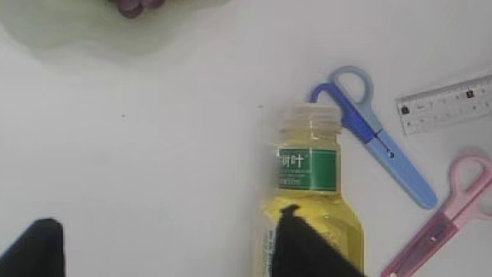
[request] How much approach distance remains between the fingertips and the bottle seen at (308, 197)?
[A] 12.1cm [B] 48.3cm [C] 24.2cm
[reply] [C] 24.2cm
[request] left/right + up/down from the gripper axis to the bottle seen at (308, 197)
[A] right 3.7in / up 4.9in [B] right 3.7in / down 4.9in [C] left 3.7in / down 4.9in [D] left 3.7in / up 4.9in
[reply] [B] right 3.7in / down 4.9in
